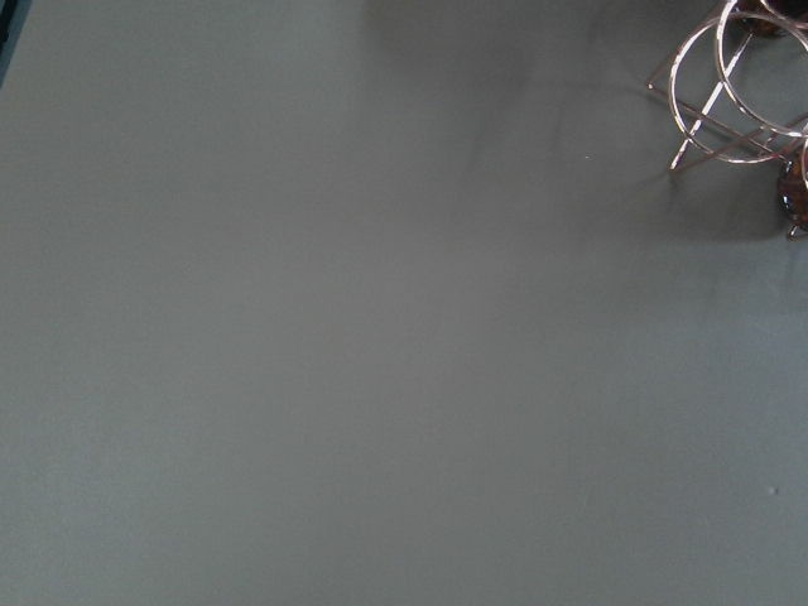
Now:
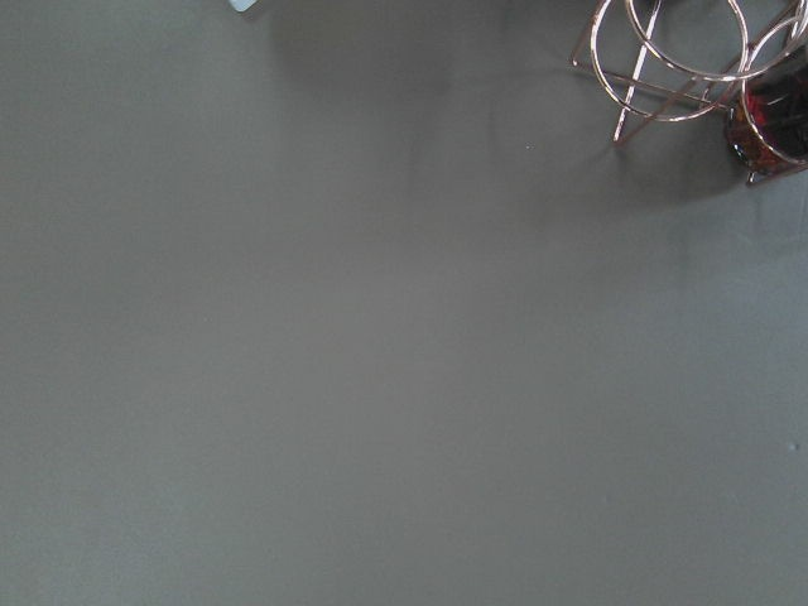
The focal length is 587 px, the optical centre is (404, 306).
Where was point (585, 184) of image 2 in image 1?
[633, 204]
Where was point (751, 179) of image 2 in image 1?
[792, 233]
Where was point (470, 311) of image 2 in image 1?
[498, 300]
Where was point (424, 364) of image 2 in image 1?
[445, 340]
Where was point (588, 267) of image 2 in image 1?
[619, 282]
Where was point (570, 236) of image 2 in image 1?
[608, 250]
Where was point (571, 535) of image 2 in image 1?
[546, 526]
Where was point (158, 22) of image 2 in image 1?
out of view
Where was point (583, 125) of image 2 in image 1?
[645, 148]
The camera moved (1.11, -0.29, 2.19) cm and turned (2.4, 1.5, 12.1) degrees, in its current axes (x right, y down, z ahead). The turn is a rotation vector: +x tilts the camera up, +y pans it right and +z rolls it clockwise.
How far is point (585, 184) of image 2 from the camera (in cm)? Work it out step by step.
In image 1: (633, 204)
Lens distortion: small
Without the rotation = (633, 204) rotated by (-2.4, -1.5, -12.1) degrees = (591, 187)
Disparity in x = 591 - 585 = 6 px, too small to triangulate
Depth ≈ 38.7 cm
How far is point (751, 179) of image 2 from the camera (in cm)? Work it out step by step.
In image 1: (792, 233)
Lens distortion: small
Without the rotation = (792, 233) rotated by (-2.4, -1.5, -12.1) degrees = (747, 183)
Disparity in x = 747 - 751 = -4 px, too small to triangulate
Depth ≈ 38.1 cm
